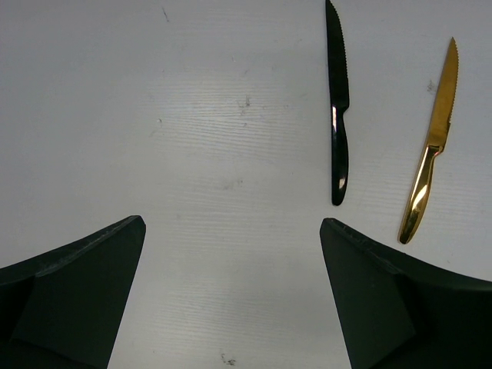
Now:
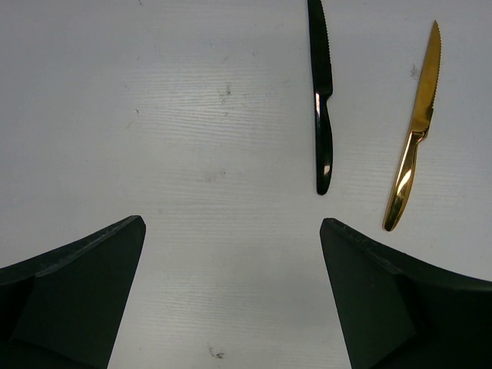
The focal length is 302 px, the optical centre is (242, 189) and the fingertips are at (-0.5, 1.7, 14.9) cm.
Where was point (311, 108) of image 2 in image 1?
[327, 120]
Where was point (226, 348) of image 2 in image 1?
[238, 355]
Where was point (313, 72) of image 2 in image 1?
[330, 86]
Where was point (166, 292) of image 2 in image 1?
[181, 296]
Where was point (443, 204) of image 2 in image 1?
[461, 218]
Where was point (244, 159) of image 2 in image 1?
[261, 169]
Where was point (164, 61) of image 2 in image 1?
[187, 73]
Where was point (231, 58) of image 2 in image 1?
[251, 72]
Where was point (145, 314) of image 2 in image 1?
[160, 317]
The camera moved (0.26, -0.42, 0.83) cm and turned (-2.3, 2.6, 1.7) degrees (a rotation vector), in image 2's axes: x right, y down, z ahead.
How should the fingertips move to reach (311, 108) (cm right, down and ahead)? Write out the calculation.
Same point in image 1: (327, 120)
Lens distortion: small
Without the rotation = (327, 120) rotated by (2.3, -2.6, -1.7) degrees = (311, 106)
Shift in y = 106 - 108 = -2 px, too small to triangulate
Depth by eye: about 30.5 cm
Right of the camera = (x - centre x) * depth / focal length = (311 - 242) * 30.5 / 302 = 7.0 cm
Down from the camera = (y - centre y) * depth / focal length = (108 - 189) * 30.5 / 302 = -8.2 cm
From the fingertips = (right, down, depth) - fingertips = (7.0, -8.2, 30.5) - (-0.5, 1.7, 14.9) = (7.5, -9.9, 15.6) cm
Between the fingers? no
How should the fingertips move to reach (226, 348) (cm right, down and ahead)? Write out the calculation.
Same point in image 1: (238, 355)
Lens distortion: small
Without the rotation = (238, 355) rotated by (2.3, -2.6, -1.7) degrees = (229, 340)
Shift in y = 340 - 348 = -8 px, too small to triangulate
Depth by eye: about 31.5 cm
Right of the camera: about -1.7 cm
Down from the camera: about 16.8 cm
From the fingertips = (right, down, depth) - fingertips = (-1.7, 16.8, 31.5) - (-0.5, 1.7, 14.9) = (-1.2, 15.1, 16.6) cm
Between the fingers? no
